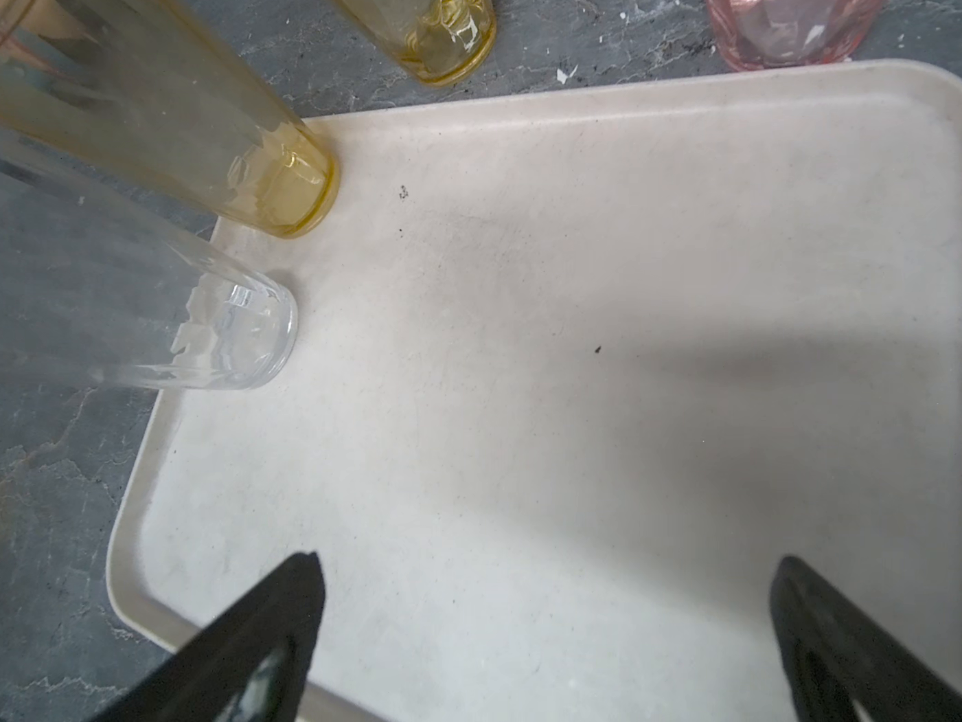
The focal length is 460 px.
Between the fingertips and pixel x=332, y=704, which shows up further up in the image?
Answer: the fingertips
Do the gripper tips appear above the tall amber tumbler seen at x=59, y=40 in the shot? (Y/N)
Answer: N
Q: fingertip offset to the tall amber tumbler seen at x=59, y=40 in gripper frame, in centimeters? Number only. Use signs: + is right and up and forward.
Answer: (-16, 9, 12)
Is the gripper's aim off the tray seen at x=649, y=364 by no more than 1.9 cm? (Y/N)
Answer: N
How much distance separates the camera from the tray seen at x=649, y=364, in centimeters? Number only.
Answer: 19
